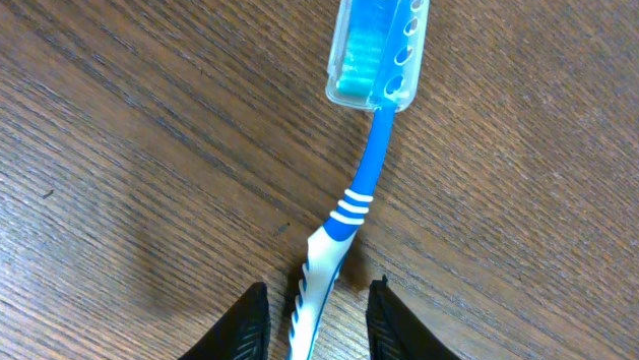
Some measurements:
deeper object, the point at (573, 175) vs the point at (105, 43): the point at (573, 175)
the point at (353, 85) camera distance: 8.5 centimetres
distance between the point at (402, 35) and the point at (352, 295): 7.6 centimetres
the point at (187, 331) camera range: 9.6 centimetres
